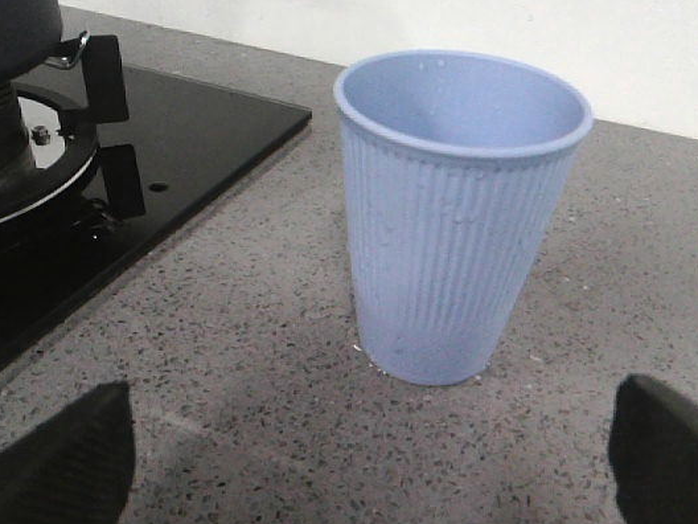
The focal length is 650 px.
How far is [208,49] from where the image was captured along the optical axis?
0.531 meters

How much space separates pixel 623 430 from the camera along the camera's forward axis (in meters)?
0.112

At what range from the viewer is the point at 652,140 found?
1.418 ft

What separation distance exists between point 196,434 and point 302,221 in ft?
0.457

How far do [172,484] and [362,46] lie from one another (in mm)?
382

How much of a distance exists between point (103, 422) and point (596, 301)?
24.5 centimetres

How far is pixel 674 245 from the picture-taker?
0.334 m

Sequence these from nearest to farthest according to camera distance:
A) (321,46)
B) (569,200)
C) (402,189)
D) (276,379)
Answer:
(402,189), (276,379), (569,200), (321,46)

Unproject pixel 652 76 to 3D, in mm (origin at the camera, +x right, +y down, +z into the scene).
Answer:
(205, -125, 428)

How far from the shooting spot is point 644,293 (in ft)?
0.986

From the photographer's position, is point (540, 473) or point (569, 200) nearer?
point (540, 473)

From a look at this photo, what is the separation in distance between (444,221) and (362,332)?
0.267 feet

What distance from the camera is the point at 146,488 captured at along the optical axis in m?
0.210

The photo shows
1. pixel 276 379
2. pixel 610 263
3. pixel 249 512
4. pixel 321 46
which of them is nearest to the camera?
pixel 249 512

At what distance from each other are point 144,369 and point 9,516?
0.569 feet

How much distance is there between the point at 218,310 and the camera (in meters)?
0.278

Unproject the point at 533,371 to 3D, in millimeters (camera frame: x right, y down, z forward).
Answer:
(73, 43, 255)

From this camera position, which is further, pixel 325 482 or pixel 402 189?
pixel 325 482

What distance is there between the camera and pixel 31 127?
1.209 feet

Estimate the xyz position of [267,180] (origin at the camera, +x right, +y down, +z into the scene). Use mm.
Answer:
(-46, -46, 370)

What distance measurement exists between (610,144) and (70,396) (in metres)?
0.352

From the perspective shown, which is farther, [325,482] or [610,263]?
[610,263]

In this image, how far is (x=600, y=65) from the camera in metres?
0.438
